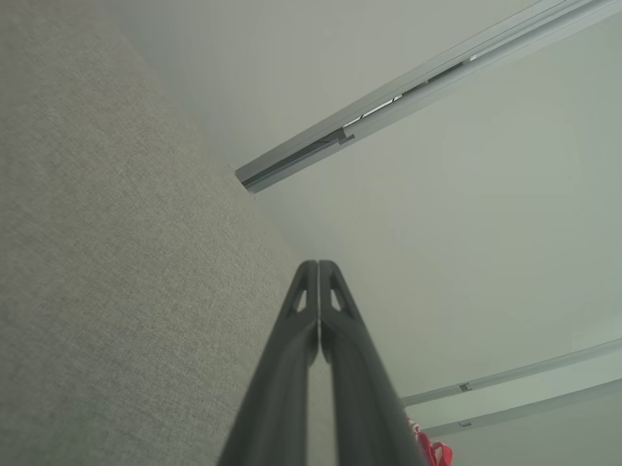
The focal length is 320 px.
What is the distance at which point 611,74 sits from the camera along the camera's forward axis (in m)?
0.53

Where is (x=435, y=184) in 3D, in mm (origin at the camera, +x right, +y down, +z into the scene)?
(271, -104, 686)

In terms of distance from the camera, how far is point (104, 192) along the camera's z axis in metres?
0.19

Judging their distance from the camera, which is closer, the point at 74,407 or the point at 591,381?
the point at 74,407

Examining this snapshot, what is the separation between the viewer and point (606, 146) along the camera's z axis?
0.60m

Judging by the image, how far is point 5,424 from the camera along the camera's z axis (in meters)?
0.12

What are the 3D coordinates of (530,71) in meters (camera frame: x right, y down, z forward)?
(0.395, -0.291, 0.545)

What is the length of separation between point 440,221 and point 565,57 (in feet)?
1.25

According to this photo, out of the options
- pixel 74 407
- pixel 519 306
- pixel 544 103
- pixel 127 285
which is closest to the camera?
pixel 74 407

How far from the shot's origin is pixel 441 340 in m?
0.97

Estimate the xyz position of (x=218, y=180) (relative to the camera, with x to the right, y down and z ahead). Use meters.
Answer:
(-0.089, -0.050, 0.313)

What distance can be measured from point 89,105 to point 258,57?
431mm

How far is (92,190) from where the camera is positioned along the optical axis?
0.596 feet

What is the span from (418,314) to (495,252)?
11.01 inches

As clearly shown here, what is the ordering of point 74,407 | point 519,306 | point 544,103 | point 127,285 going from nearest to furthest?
point 74,407 → point 127,285 → point 544,103 → point 519,306

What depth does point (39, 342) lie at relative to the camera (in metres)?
0.13

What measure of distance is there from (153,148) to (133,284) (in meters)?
0.11

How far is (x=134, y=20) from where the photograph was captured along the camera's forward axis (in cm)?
53.6

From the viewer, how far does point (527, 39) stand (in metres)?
0.51

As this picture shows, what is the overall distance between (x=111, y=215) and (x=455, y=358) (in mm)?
1090

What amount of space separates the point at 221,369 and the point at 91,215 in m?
0.12

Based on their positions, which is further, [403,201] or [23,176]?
[403,201]

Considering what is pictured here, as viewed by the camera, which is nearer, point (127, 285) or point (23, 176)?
point (23, 176)
